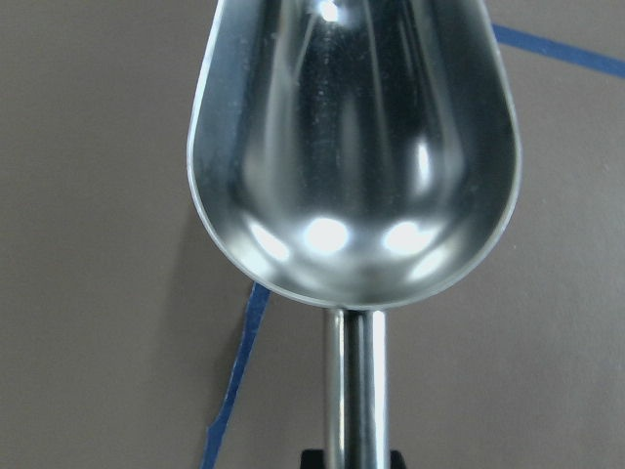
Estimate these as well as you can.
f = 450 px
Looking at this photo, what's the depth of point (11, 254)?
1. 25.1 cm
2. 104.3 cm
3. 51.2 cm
1. 25.1 cm
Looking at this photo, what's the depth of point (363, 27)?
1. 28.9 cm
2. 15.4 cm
2. 15.4 cm
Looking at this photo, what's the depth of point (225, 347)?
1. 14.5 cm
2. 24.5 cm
2. 24.5 cm
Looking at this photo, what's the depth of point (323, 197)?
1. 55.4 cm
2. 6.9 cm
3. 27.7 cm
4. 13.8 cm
4. 13.8 cm
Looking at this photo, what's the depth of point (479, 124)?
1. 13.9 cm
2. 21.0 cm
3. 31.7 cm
1. 13.9 cm
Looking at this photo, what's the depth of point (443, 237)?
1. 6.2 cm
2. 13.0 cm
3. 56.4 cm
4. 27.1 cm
2. 13.0 cm
